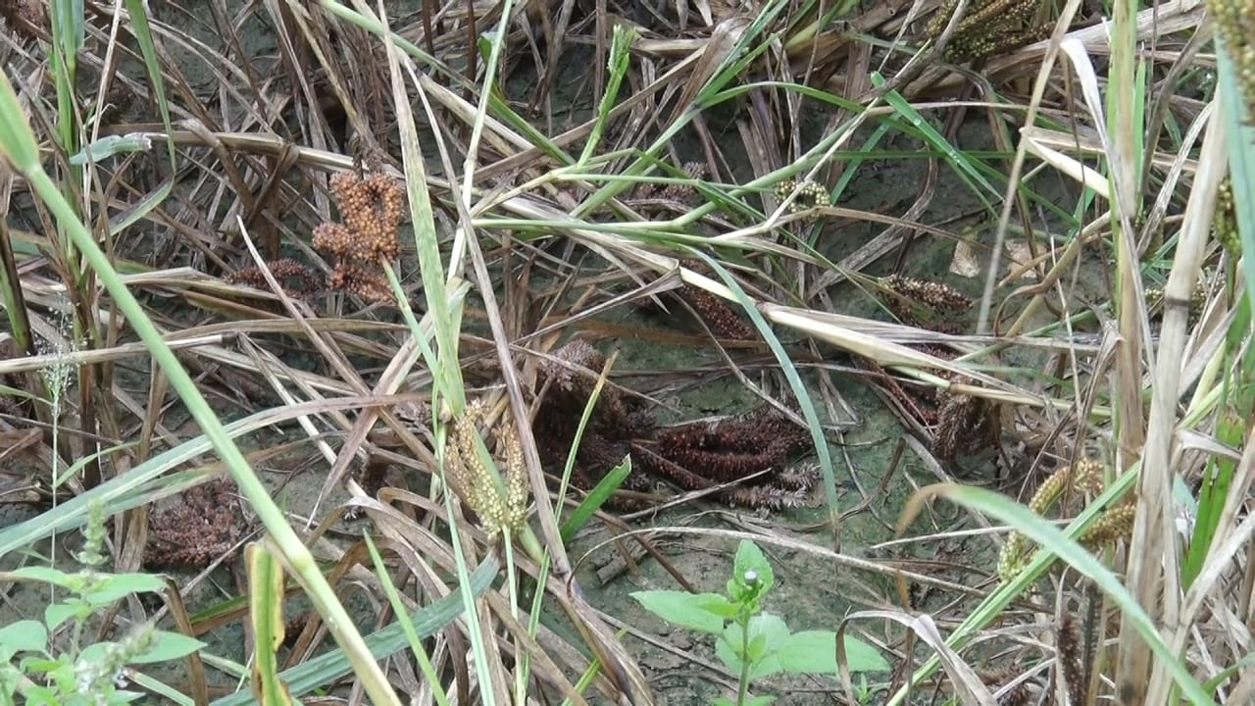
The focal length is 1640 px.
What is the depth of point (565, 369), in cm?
102.4
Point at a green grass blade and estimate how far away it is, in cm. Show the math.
Location: (1080, 566)
Edge pixels: (937, 485), (1214, 701)
Apparent size = sqrt((1214 - 937)**2 + (701 - 485)**2) = 351 px
Physical size ~ 12.5 cm
Depth = focal length * physical size / apparent size = 1640 * 12.5 / 351 = 58.4 cm
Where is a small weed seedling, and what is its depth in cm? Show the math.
Location: (757, 630)
Edge pixels: (634, 593), (885, 671)
Apparent size = sqrt((885 - 634)**2 + (671 - 593)**2) = 263 px
Physical size ~ 11.6 cm
Depth = focal length * physical size / apparent size = 1640 * 11.6 / 263 = 72.3 cm
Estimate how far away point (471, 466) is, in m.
0.823
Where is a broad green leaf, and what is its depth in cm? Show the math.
Location: (826, 655)
Edge pixels: (779, 651), (887, 661)
Apparent size = sqrt((887 - 779)**2 + (661 - 651)**2) = 108 px
Physical size ~ 4.8 cm
Depth = focal length * physical size / apparent size = 1640 * 4.8 / 108 = 72.9 cm
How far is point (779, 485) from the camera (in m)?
1.061
